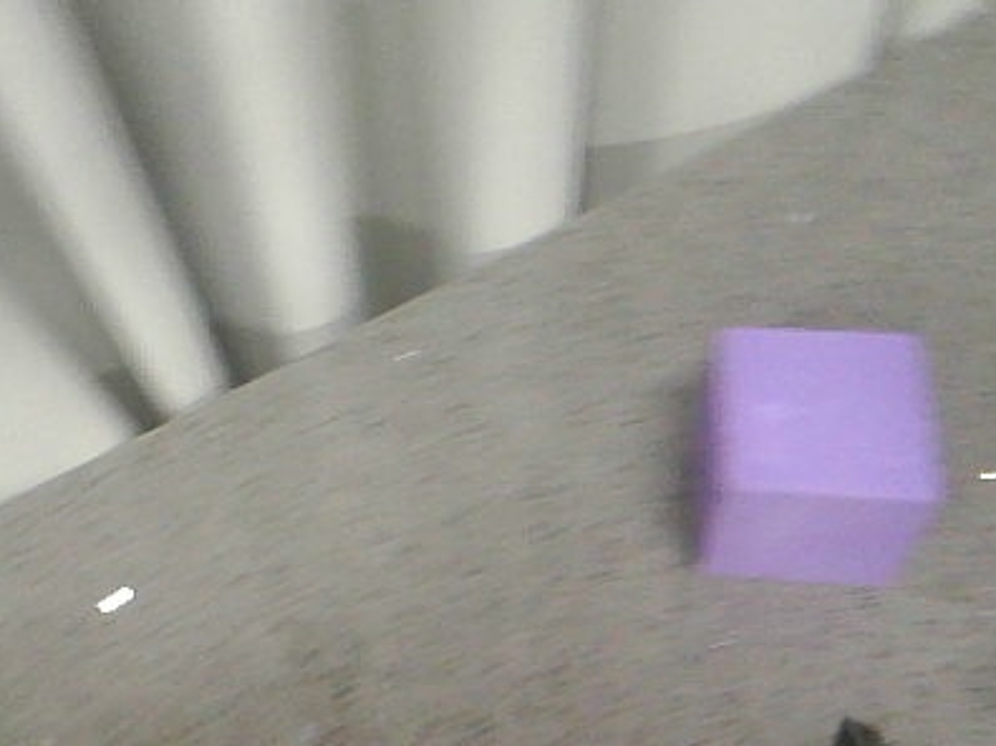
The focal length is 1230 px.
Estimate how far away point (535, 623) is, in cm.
41.1
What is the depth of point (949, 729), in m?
0.39
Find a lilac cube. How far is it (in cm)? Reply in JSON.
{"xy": [823, 490], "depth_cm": 35.9}
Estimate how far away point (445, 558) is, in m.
0.42
